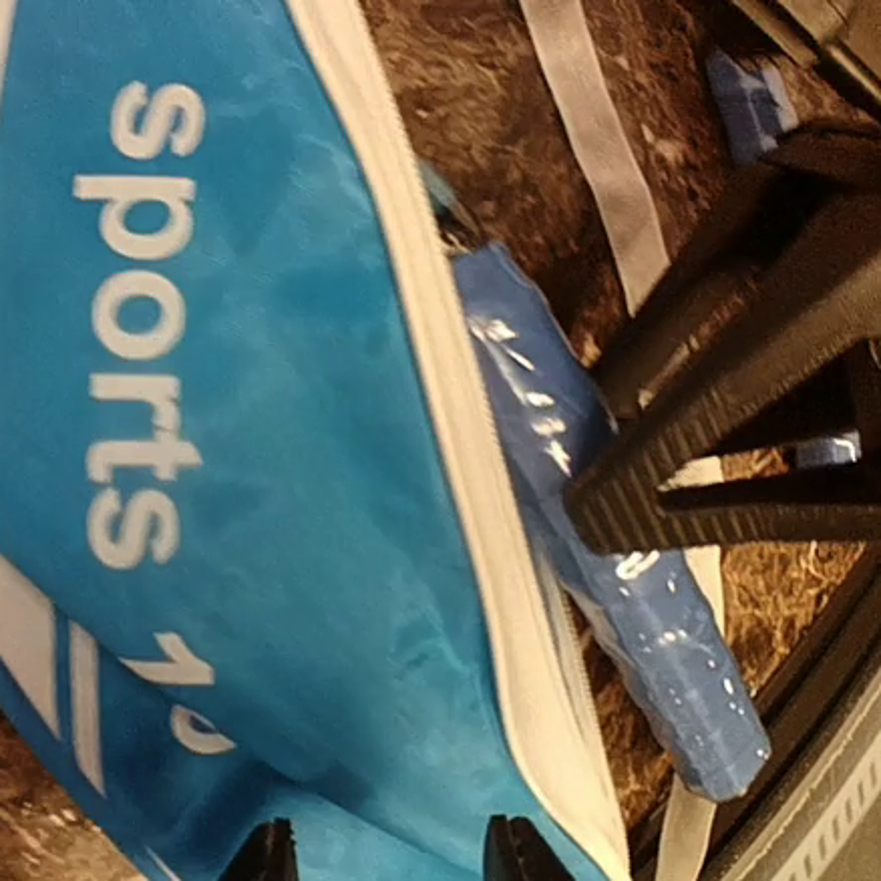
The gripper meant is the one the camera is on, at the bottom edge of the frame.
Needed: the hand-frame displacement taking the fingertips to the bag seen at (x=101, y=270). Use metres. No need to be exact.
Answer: Left: 0.04 metres / up: 0.08 metres / forward: 0.04 metres.
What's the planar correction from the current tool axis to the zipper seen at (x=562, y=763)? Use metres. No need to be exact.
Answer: Right: 0.04 metres / down: 0.02 metres.
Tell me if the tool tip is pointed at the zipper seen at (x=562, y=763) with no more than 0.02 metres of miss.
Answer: No.
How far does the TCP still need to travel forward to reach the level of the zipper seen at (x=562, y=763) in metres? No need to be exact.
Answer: 0.04 metres.
